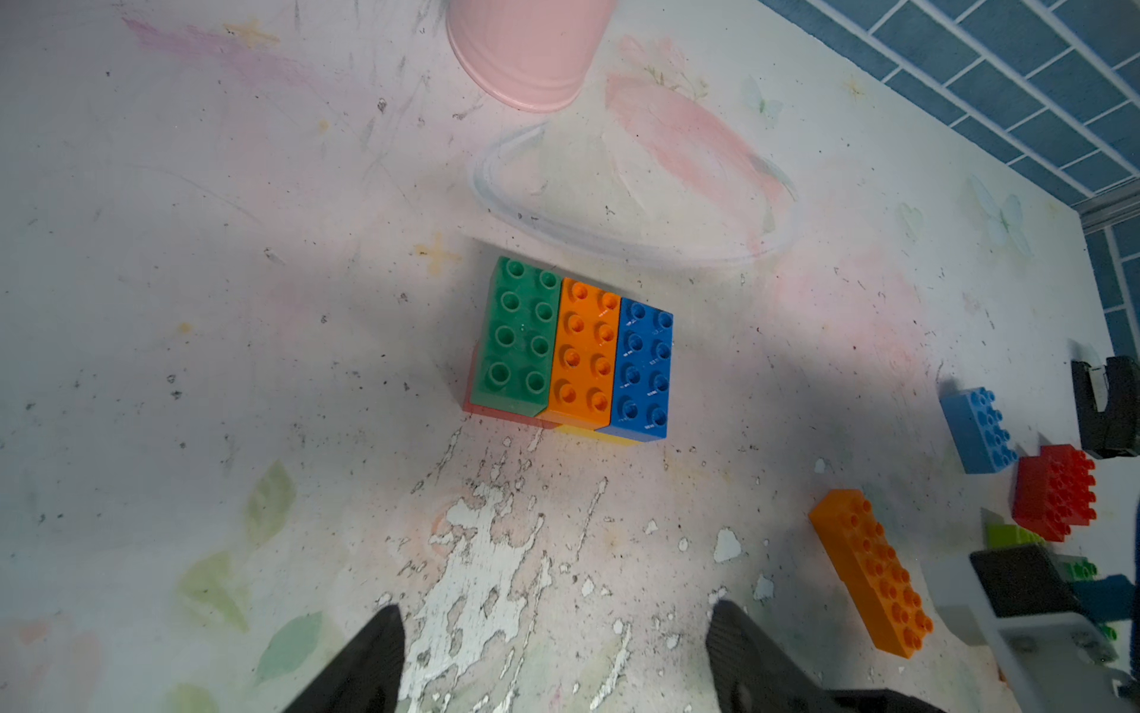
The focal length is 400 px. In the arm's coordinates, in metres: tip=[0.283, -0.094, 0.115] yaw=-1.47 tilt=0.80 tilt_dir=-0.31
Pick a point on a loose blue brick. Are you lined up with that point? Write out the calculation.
Loose blue brick: at (978, 430)
Spot straight below the gripper: (472, 548)
Gap right in the picture ≈ 0.403 m
Gap up in the picture ≈ 0.070 m
Picture right, in the arm's axes = (cos(yaw), sin(yaw)) = (cos(-1.47), sin(-1.47)) = (0.101, -0.995)
Picture up, in the arm's axes = (-sin(yaw), cos(yaw)) = (0.995, 0.101)
Move = gap right × picture right + gap up × picture up = 0.403 × (0.101, -0.995) + 0.070 × (0.995, 0.101) = (0.110, -0.394) m
New position = tip + move = (0.283, -0.094) + (0.110, -0.394) = (0.393, -0.488) m
Length of the move = √(0.110² + (-0.394)²) = 0.409 m
Lined up (within 0.02 m)? 0.409 ≥ 0.02, so no
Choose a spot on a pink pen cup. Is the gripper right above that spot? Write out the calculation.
Pink pen cup: at (524, 55)
Spot straight below the gripper: (472, 548)
Gap right in the picture ≈ 0.009 m
Gap up in the picture ≈ 0.246 m
Picture right, in the arm's axes = (cos(yaw), sin(yaw)) = (cos(-1.47), sin(-1.47)) = (0.101, -0.995)
Picture up, in the arm's axes = (-sin(yaw), cos(yaw)) = (0.995, 0.101)
Move = gap right × picture right + gap up × picture up = 0.009 × (0.101, -0.995) + 0.246 × (0.995, 0.101) = (0.246, 0.016) m
New position = tip + move = (0.283, -0.094) + (0.246, 0.016) = (0.529, -0.078) m
Length of the move = √(0.246² + 0.016²) = 0.247 m
Lined up (within 0.02 m)? 0.247 ≥ 0.02, so no
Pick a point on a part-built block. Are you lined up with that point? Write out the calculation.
Part-built block: at (581, 350)
Spot straight below the gripper: (472, 548)
Gap right in the picture ≈ 0.040 m
Gap up in the picture ≈ 0.085 m
Picture right, in the arm's axes = (cos(yaw), sin(yaw)) = (cos(-1.47), sin(-1.47)) = (0.101, -0.995)
Picture up, in the arm's axes = (-sin(yaw), cos(yaw)) = (0.995, 0.101)
Move = gap right × picture right + gap up × picture up = 0.040 × (0.101, -0.995) + 0.085 × (0.995, 0.101) = (0.089, -0.031) m
New position = tip + move = (0.283, -0.094) + (0.089, -0.031) = (0.372, -0.125) m
Length of the move = √(0.089² + (-0.031)²) = 0.094 m
Lined up (within 0.02 m)? 0.094 ≥ 0.02, so no
